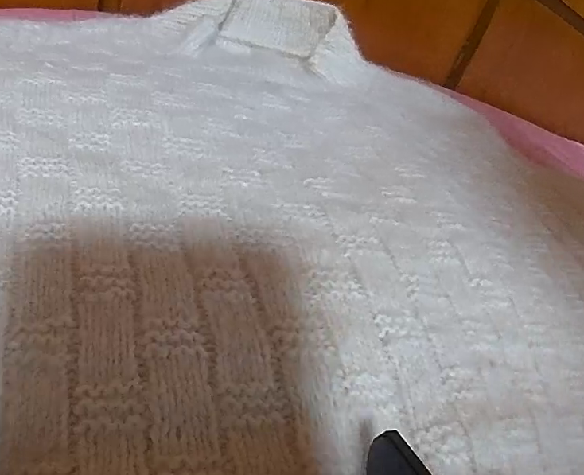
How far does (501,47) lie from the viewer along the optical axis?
546mm

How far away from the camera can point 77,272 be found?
5.40 inches

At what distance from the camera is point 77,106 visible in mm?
206

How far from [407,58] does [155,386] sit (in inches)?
19.85

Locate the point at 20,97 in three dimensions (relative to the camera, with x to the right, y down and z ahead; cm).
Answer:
(-12.2, -7.0, 19.8)

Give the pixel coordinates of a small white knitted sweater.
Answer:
[137, 184]

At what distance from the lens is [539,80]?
60.2 cm

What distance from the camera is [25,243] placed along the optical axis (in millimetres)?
137

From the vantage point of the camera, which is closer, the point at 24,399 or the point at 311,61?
the point at 24,399

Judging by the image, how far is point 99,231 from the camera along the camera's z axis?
0.153 m

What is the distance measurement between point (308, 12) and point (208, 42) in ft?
0.250

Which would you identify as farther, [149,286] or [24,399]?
[149,286]

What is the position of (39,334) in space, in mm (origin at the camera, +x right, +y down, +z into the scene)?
(-67, 26, 117)

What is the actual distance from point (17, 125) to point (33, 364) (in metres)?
0.120

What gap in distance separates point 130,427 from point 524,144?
53.2 centimetres

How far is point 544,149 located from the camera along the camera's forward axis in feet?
1.780

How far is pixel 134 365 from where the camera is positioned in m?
0.122

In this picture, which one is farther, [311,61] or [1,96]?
[311,61]
